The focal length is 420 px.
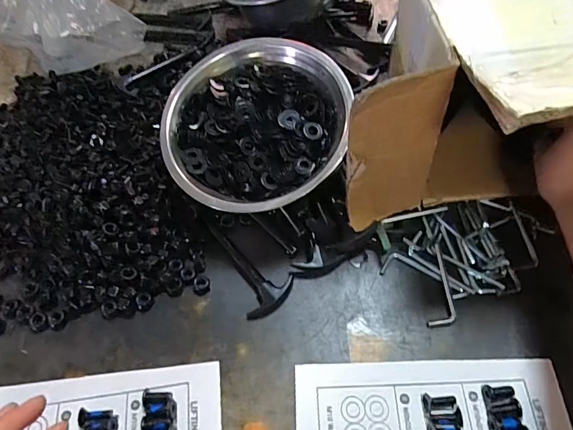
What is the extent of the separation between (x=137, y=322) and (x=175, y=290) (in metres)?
0.045

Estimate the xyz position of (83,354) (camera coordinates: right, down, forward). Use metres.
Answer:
(-0.187, 0.129, 0.392)

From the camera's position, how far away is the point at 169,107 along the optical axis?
1.392 ft

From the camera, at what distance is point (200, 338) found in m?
0.394

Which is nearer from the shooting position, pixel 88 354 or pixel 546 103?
pixel 546 103

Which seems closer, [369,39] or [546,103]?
[546,103]

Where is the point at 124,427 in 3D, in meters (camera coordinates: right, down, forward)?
(-0.135, 0.178, 0.355)

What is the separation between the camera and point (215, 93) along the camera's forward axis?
1.431 ft

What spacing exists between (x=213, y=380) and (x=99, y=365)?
0.108 metres

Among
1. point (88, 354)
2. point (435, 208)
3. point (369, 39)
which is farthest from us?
point (369, 39)

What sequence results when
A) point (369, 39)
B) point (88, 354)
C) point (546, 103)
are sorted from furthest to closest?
point (369, 39)
point (88, 354)
point (546, 103)

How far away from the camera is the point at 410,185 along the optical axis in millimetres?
391

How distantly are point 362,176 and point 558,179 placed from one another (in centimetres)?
17.4

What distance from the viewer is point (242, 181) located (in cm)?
42.1

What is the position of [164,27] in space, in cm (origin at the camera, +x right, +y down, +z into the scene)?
(-17.5, -27.1, 60.9)

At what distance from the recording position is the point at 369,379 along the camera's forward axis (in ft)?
1.203

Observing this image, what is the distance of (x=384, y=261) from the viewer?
0.424 metres

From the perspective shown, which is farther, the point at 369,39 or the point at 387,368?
the point at 369,39

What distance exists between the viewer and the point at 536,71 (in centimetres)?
27.1

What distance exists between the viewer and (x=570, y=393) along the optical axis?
0.347 m

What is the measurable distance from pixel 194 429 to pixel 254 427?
0.164 ft

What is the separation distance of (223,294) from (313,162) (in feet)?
0.518

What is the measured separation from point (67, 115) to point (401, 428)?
492 millimetres
